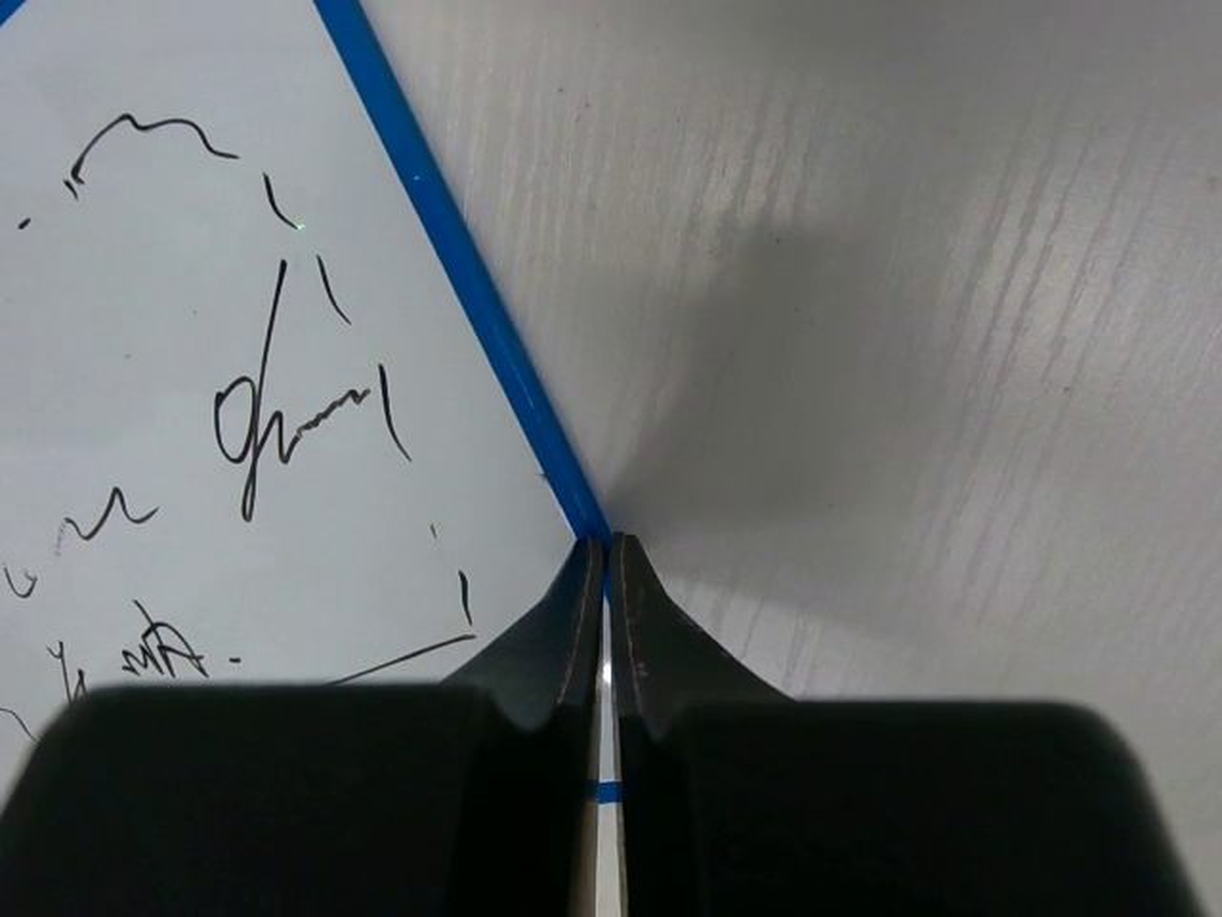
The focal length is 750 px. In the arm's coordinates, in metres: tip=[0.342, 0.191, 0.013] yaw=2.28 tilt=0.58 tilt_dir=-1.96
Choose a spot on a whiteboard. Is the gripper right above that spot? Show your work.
Whiteboard: pixel (273, 478)
Spot straight below the gripper: (612, 547)
Gap right in the image ≈ -0.081 m
Gap up in the image ≈ 0.007 m
Image right, in the arm's axes = (cos(yaw), sin(yaw)) = (cos(2.28), sin(2.28)) = (-0.651, 0.759)
Image up, in the arm's axes = (-sin(yaw), cos(yaw)) = (-0.759, -0.651)
Move = gap right * image right + gap up * image up = -0.081 * (-0.651, 0.759) + 0.007 * (-0.759, -0.651) = (0.047, -0.066) m
New position = tip + move = (0.342, 0.191) + (0.047, -0.066) = (0.389, 0.125) m
Distance to move = sqrt(0.047^2 + (-0.066)^2) = 0.081 m
Lined up (within 0.02 m)? 0.081 >= 0.02, so no
